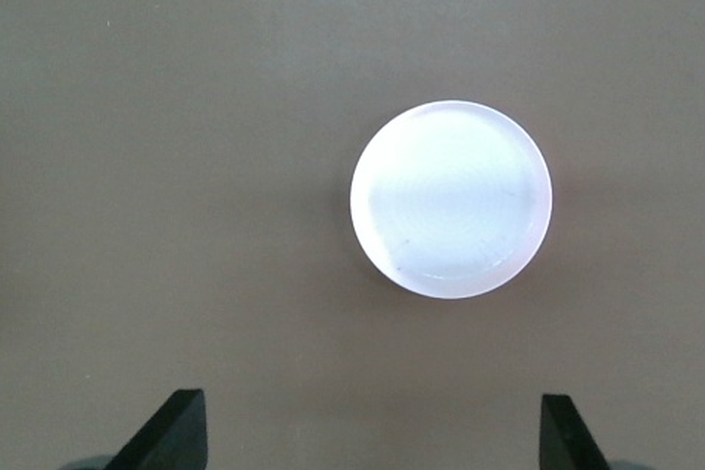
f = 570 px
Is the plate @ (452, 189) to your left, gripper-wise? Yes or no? no
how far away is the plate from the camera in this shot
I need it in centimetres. 53.4 cm
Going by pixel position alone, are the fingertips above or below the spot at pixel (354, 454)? above
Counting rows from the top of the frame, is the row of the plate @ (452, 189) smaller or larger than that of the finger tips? smaller
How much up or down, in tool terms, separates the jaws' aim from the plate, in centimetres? up: 2.6 cm
